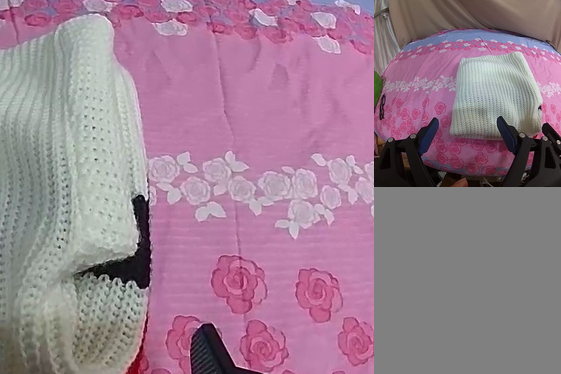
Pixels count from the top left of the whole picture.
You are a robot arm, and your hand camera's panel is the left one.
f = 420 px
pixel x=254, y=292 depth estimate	256 mm
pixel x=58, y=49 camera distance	253 mm
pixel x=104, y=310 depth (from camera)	176 mm
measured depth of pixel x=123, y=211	185 mm
